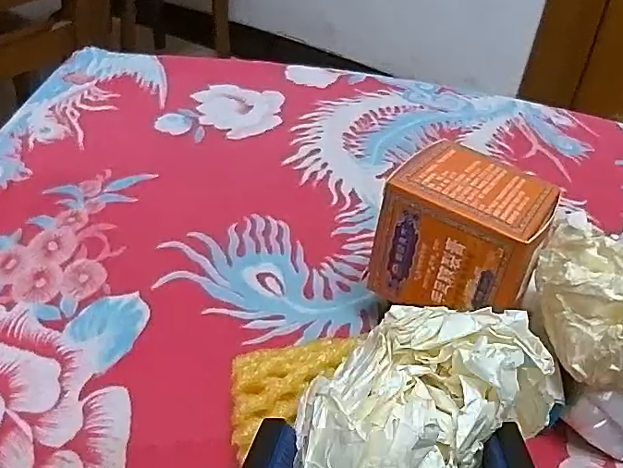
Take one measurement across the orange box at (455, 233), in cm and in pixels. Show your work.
True size ≈ 5.0 cm
Edge pixels: (381, 209), (535, 260)
Apparent size = sqrt((535 - 381)^2 + (260 - 209)^2) = 162 px
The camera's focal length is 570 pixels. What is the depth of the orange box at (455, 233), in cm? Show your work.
Distance from the camera = focal length * true size / apparent size = 570 * 5.0 / 162 = 17.6 cm
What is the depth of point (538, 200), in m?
0.179
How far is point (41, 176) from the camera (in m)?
0.245
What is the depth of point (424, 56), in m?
1.476
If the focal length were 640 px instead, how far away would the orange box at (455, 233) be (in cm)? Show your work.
Distance from the camera = focal length * true size / apparent size = 640 * 5.0 / 162 = 19.8 cm
